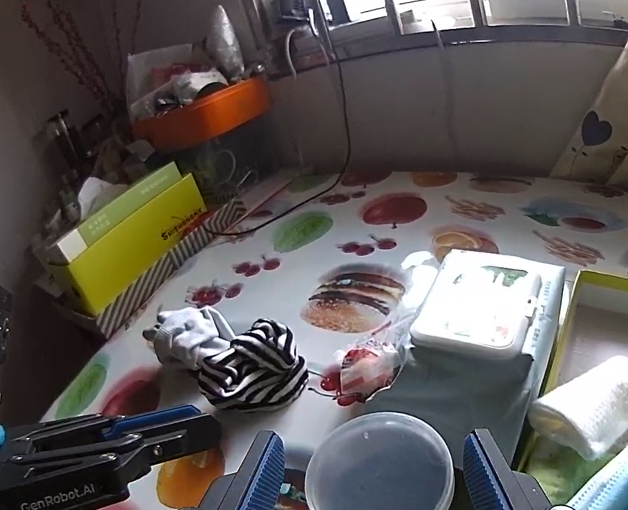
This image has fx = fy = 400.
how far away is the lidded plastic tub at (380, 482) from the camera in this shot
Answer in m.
0.153 meters
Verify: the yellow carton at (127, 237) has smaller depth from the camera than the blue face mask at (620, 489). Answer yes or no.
No
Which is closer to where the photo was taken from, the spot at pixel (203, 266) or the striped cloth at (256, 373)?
The striped cloth at (256, 373)
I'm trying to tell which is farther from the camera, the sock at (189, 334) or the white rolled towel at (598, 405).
The sock
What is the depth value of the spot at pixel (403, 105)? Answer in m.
0.620 meters
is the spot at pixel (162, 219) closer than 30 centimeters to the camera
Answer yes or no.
No
